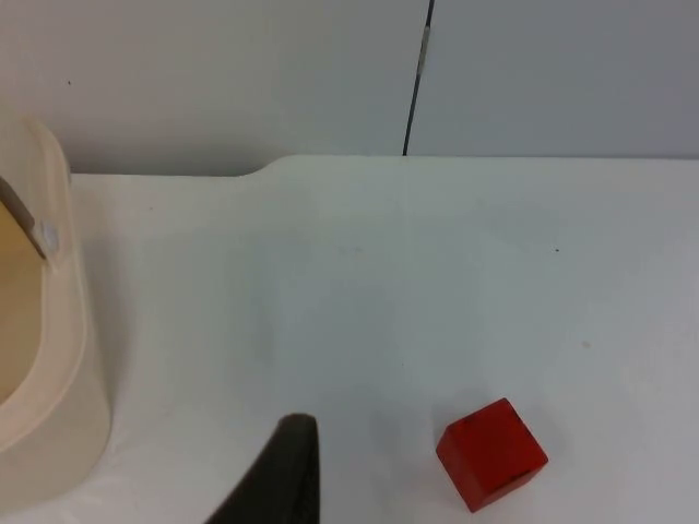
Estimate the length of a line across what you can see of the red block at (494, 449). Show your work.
Real span ~ 6.6 cm
Endpoints: (449, 476), (528, 429)
Apparent span = sqrt((528 - 449)**2 + (476 - 429)**2) = 92 px
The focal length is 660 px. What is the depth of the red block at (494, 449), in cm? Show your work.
Depth = focal length * real span / apparent span = 660 * 6.6 / 92 = 47.3 cm
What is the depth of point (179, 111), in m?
0.603
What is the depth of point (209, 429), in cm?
49.3
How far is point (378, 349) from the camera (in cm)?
53.8
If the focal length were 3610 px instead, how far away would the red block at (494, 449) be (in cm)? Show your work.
Depth = focal length * real span / apparent span = 3610 * 6.6 / 92 = 259.0 cm
